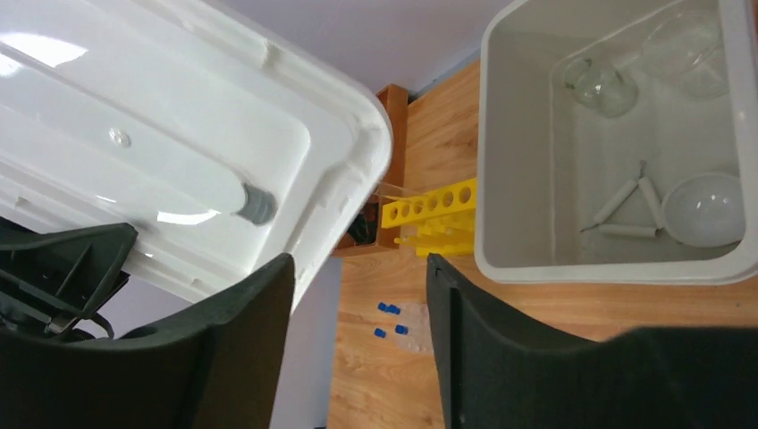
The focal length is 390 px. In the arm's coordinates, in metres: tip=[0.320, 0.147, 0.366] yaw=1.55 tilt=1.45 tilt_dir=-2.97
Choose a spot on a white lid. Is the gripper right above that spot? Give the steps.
White lid: at (169, 111)
Spot straight below the gripper: (718, 340)
Offset right in the image ≈ -0.080 m
Offset up in the image ≈ 0.099 m
Image right, in the arm's axes = (cos(yaw), sin(yaw)) = (cos(1.55), sin(1.55)) = (0.021, 1.000)
Image up, in the arm's axes = (-sin(yaw), cos(yaw)) = (-1.000, 0.021)
Move = offset right × image right + offset up × image up = -0.080 × (0.021, 1.000) + 0.099 × (-1.000, 0.021) = (-0.101, -0.078) m
New position = tip + move = (0.320, 0.147) + (-0.101, -0.078) = (0.219, 0.069) m
Length of the move = √((-0.101)² + (-0.078)²) = 0.128 m
Lined up (within 0.02 m)? 0.128 ≥ 0.02, so no
